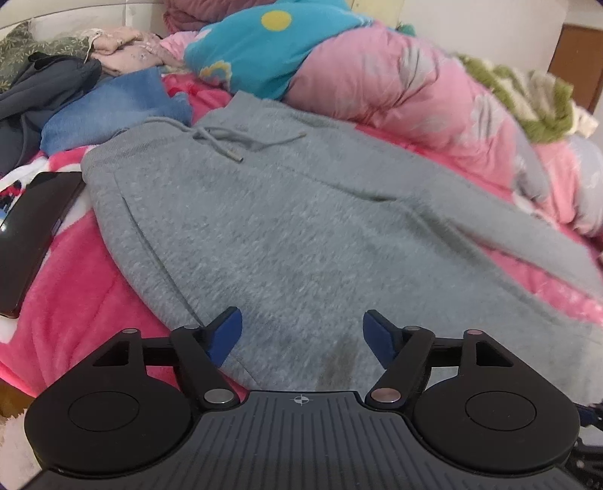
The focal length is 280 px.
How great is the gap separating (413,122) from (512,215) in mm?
269

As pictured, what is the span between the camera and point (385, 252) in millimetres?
236

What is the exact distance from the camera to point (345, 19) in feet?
1.431

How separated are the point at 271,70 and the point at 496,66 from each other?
1.876ft

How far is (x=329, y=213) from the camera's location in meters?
0.249

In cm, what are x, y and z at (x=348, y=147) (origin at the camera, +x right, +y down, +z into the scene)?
(6.9, -15.1, 40.4)

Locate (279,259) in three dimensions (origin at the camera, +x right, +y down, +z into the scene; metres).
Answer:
(-0.016, 0.008, 0.197)

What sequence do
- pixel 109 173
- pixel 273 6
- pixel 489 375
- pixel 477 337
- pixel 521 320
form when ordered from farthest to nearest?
1. pixel 273 6
2. pixel 521 320
3. pixel 109 173
4. pixel 477 337
5. pixel 489 375

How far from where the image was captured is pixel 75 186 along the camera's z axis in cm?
19.8

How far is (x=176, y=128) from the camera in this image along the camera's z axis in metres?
0.263

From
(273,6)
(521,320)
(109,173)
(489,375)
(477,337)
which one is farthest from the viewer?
(273,6)

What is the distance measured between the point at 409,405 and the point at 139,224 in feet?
0.627

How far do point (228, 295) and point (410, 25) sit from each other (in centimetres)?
254.0

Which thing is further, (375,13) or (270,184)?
(375,13)

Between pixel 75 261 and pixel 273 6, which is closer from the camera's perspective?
pixel 75 261

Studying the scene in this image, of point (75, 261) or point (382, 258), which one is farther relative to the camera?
point (382, 258)

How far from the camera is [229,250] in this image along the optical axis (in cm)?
18.9

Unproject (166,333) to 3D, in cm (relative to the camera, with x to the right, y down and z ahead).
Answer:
(-8.1, 5.0, 14.8)

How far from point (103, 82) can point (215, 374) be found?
1.872 ft

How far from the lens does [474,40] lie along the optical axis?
5.465 feet

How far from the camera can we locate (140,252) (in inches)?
6.44

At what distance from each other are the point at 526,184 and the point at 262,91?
0.619 m

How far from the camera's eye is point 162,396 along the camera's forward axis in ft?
0.185
